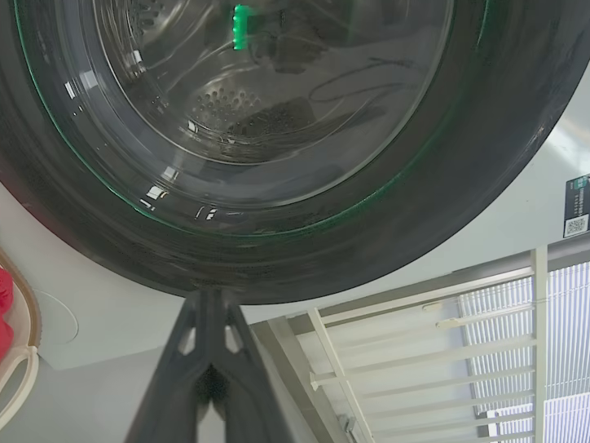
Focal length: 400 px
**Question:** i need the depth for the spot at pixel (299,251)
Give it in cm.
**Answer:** 39.3

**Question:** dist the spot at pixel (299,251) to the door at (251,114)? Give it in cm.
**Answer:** 14.2

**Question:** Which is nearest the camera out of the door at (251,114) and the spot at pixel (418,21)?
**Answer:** spot at pixel (418,21)

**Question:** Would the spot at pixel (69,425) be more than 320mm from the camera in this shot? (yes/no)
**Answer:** Yes.

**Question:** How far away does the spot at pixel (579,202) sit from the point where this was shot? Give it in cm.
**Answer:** 43.2

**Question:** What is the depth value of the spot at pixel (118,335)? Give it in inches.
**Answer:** 19.3

